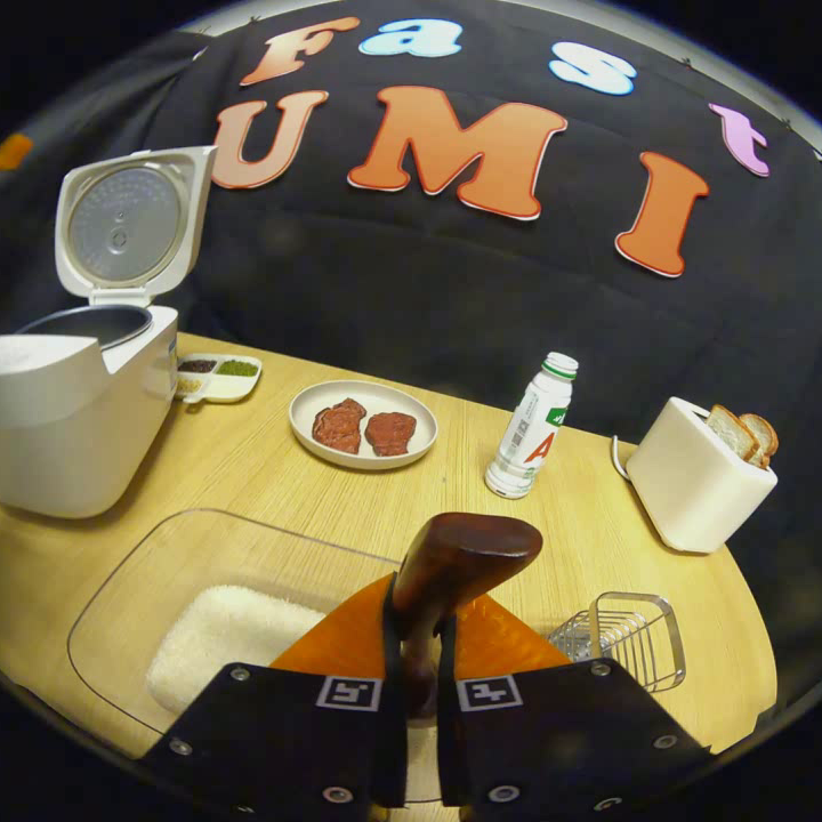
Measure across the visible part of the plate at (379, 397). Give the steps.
Physical size ≈ 20.8 cm
Edges: (289, 414), (436, 435)
Size in the image = √((436 - 289)² + (435 - 414)²) = 148 px
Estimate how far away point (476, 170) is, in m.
0.510
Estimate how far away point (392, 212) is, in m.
0.585
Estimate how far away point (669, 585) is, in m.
0.316
